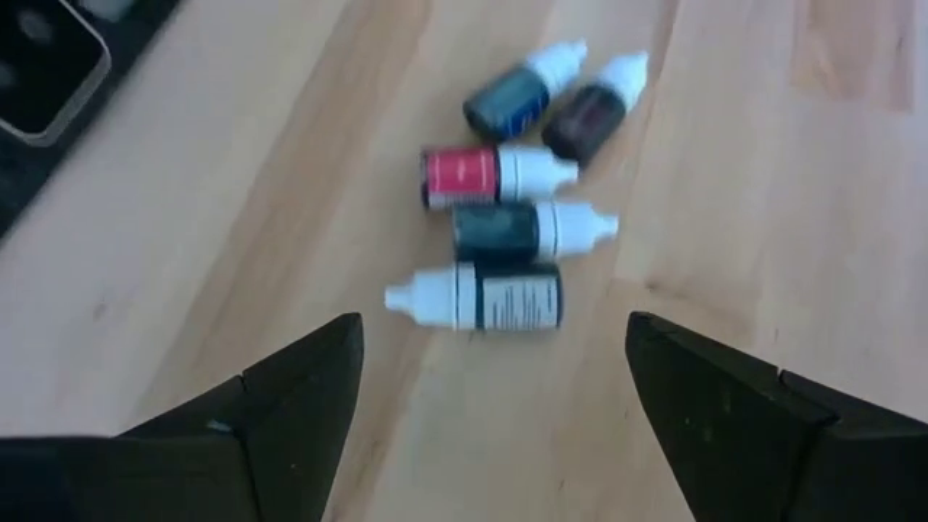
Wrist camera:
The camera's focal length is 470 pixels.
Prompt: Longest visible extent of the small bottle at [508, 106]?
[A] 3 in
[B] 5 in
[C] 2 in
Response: C

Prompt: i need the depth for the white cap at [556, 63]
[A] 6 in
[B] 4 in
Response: A

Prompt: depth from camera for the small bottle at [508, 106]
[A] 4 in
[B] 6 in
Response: B

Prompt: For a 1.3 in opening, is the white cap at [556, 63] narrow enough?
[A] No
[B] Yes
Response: B

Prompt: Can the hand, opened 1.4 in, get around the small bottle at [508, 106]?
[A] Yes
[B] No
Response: A

